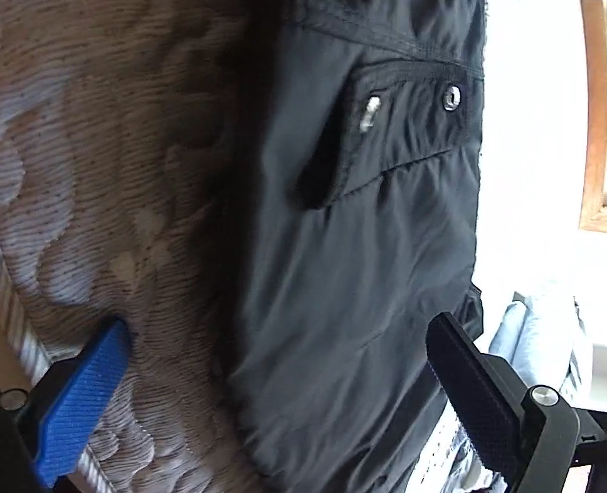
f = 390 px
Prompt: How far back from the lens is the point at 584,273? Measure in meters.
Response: 1.907 meters.

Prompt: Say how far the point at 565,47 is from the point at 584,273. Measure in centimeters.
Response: roughly 130.3 centimeters

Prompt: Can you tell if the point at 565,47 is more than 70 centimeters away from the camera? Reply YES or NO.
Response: YES.

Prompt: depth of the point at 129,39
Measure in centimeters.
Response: 8.0 centimeters from the camera.

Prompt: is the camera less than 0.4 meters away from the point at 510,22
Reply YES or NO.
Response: NO.

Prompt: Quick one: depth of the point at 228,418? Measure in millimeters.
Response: Estimated at 145 millimeters.

